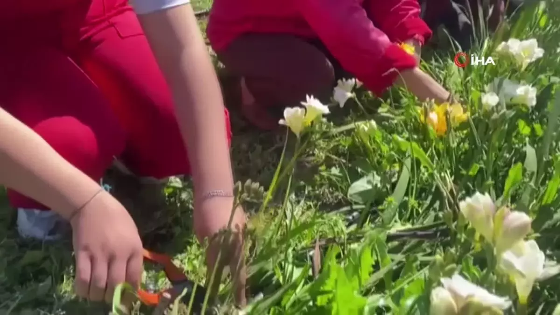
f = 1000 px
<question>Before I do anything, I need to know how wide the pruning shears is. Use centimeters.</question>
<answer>6 cm</answer>
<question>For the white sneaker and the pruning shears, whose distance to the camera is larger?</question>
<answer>the white sneaker</answer>
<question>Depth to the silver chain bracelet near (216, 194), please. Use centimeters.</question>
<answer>152 cm</answer>
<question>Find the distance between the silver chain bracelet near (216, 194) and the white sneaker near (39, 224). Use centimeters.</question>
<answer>42 cm</answer>
